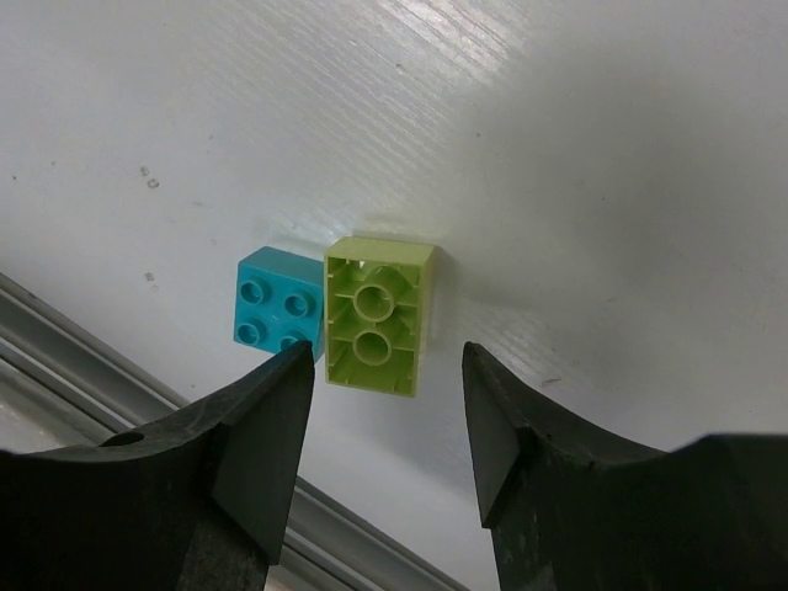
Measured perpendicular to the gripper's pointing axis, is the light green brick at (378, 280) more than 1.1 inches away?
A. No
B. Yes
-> A
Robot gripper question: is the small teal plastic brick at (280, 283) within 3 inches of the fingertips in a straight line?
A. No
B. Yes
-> B
